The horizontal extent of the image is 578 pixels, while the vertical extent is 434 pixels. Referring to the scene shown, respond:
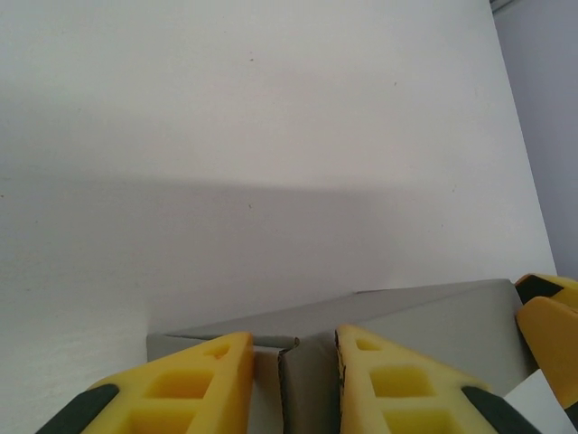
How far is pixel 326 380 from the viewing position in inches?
3.42

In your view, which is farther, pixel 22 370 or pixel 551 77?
pixel 551 77

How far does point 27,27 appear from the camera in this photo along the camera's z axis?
0.154m

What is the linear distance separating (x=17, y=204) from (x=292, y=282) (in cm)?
14.3

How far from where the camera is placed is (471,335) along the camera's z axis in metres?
0.147

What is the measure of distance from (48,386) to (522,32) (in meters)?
0.792

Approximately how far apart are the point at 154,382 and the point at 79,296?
10.3cm

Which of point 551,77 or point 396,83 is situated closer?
point 396,83

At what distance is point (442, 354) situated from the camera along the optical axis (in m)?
0.129

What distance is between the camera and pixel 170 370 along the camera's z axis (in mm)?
69

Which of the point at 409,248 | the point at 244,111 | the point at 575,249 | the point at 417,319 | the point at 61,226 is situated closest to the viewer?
the point at 417,319

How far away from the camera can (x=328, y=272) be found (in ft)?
0.787

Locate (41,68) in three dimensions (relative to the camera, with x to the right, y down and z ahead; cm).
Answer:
(-10.7, -6.5, 15.4)

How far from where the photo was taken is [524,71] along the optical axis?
0.608 metres

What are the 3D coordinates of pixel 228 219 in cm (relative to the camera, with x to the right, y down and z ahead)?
(-3.2, 0.1, 20.0)

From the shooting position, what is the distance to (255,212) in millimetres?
211

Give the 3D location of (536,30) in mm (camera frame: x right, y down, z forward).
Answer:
(425, -316, 595)

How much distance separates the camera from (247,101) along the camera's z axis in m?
0.224

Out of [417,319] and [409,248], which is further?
[409,248]

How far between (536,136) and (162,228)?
2.149 ft

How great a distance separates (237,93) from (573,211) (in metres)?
0.591

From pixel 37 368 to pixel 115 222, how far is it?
64 mm

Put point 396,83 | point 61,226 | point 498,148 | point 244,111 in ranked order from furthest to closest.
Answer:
point 498,148 → point 396,83 → point 244,111 → point 61,226
